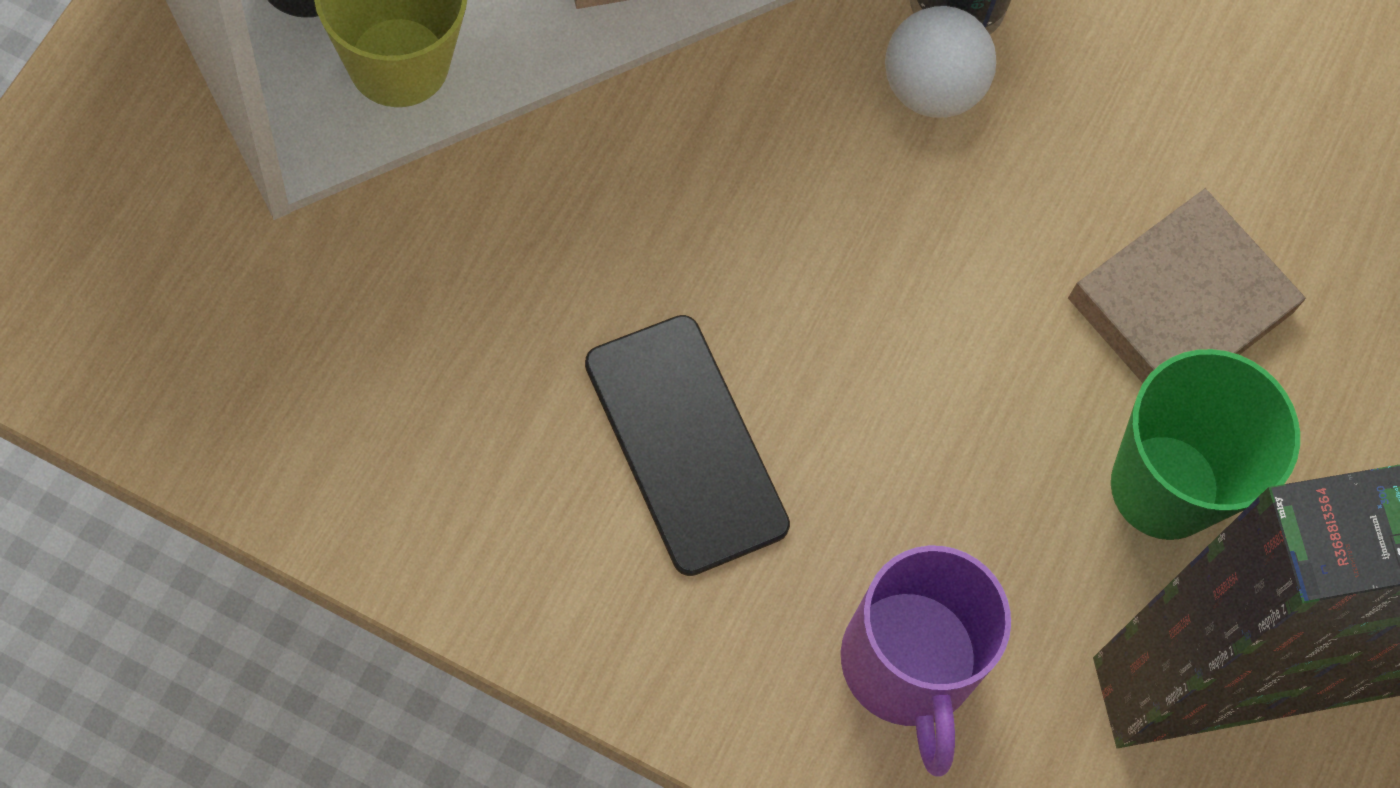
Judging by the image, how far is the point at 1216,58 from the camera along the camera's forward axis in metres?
1.39

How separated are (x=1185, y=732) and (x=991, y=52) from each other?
16.26 inches

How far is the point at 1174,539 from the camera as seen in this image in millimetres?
1272

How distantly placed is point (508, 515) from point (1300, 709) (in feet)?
1.49

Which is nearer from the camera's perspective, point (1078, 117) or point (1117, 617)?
point (1117, 617)

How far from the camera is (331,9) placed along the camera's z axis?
4.187ft

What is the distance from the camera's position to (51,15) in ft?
7.69

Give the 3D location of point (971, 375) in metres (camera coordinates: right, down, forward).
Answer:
(0.160, -0.011, 1.298)

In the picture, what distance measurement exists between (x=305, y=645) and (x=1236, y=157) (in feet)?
3.67

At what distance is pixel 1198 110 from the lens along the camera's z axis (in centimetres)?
137.2

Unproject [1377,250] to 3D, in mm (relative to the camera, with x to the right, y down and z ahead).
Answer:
(414, -88, 1347)

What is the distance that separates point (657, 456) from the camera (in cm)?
125.8

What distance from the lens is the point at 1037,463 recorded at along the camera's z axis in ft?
4.21

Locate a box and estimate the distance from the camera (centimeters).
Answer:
(1186,289), 130.1 centimeters

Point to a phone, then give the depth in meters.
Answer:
[687,445], 1.261 meters

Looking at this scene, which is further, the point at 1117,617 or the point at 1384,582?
the point at 1117,617

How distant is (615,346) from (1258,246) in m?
0.39

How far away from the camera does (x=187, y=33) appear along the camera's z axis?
1.30 metres

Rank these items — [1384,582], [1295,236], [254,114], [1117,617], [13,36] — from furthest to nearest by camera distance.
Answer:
[13,36] → [1295,236] → [1117,617] → [254,114] → [1384,582]
